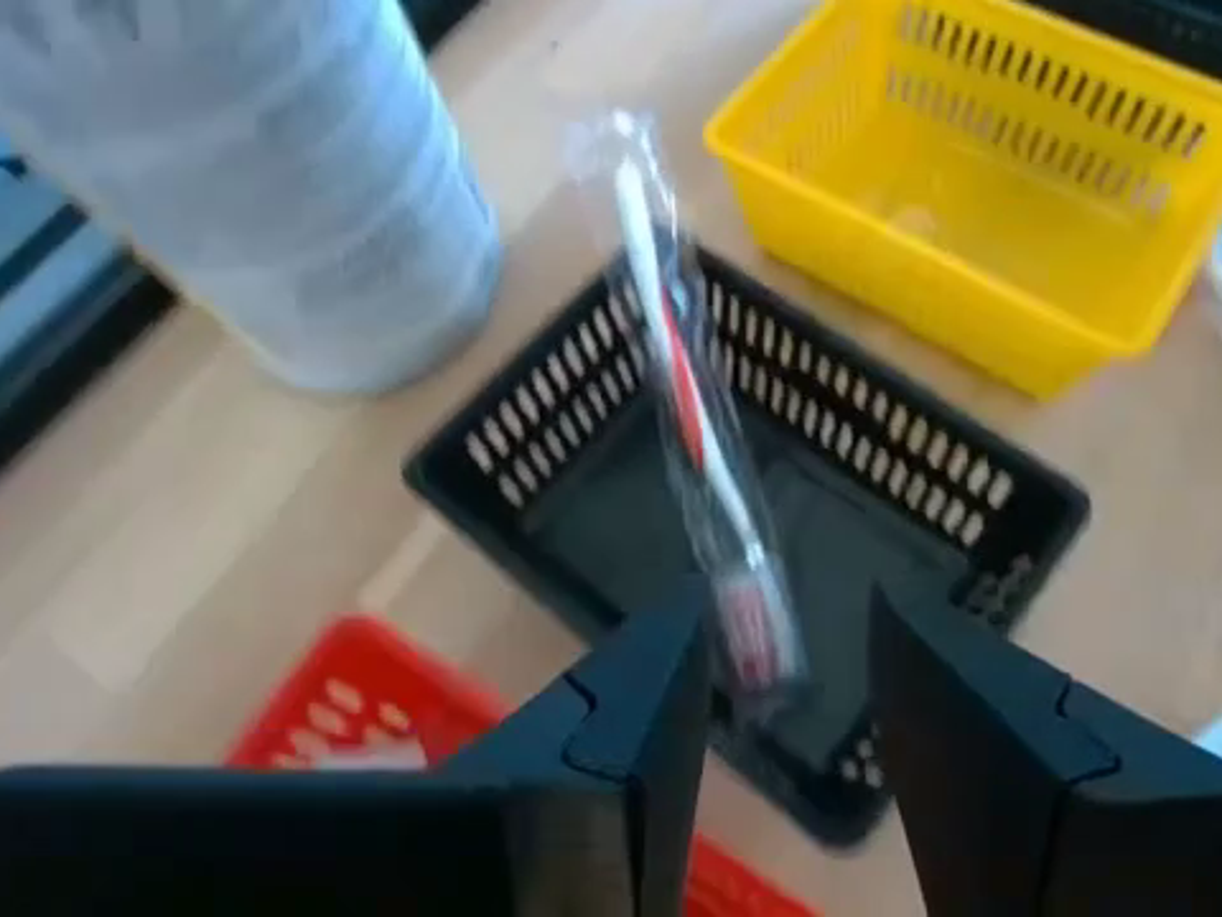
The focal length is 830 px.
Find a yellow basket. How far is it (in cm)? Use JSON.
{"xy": [989, 166], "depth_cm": 32.3}
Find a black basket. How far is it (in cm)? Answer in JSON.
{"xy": [910, 500], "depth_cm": 26.7}
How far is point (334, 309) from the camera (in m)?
0.257
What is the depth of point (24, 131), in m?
0.189
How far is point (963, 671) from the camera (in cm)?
7.5
